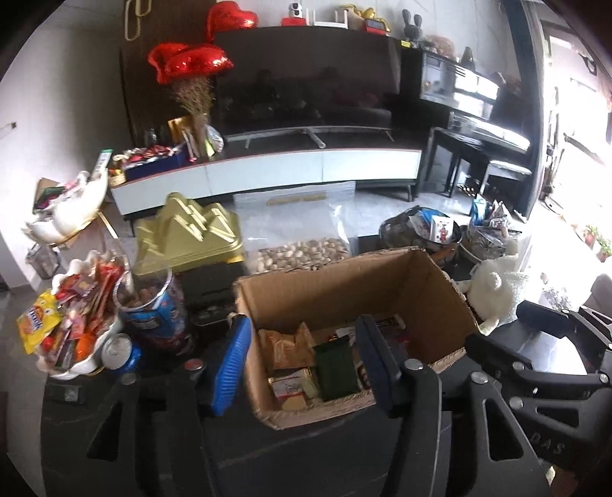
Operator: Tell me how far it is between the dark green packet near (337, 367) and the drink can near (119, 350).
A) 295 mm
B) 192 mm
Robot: A
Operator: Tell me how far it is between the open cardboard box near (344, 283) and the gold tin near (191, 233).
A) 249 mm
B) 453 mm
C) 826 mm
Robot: A
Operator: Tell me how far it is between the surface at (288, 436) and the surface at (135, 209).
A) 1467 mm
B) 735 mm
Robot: A
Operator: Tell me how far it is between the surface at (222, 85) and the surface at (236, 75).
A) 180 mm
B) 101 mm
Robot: B
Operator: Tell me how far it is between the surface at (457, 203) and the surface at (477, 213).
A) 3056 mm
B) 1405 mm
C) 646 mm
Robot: B
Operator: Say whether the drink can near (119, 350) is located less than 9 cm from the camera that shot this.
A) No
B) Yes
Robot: A
